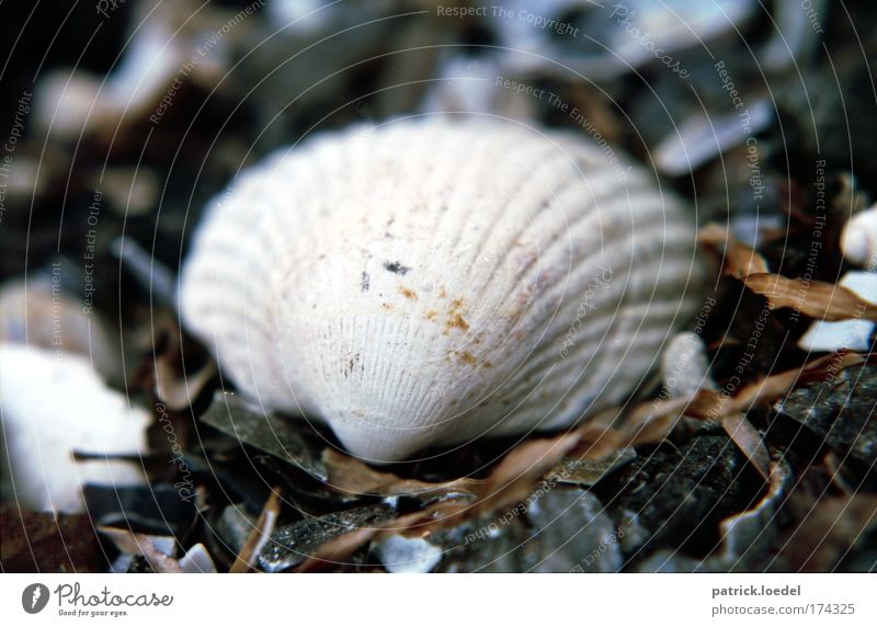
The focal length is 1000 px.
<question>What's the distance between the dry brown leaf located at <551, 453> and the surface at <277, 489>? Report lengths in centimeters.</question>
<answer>1.7 centimetres</answer>
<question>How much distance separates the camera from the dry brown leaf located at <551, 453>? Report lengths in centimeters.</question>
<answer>6.1 centimetres</answer>
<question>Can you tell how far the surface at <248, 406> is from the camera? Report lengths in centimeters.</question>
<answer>6.5 centimetres</answer>
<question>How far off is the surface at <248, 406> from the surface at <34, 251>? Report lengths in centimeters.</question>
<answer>2.5 centimetres</answer>
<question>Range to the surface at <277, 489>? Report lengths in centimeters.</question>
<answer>6.2 centimetres</answer>
